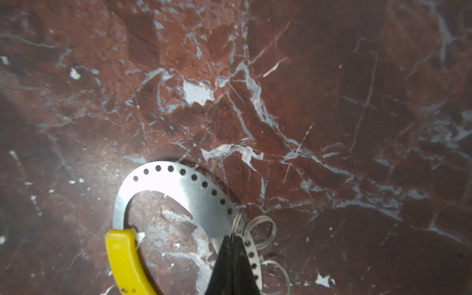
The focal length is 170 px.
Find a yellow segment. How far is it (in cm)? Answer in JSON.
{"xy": [133, 284], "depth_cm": 11.3}
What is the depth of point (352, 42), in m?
0.114
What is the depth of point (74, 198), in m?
0.111
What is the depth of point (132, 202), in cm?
11.3
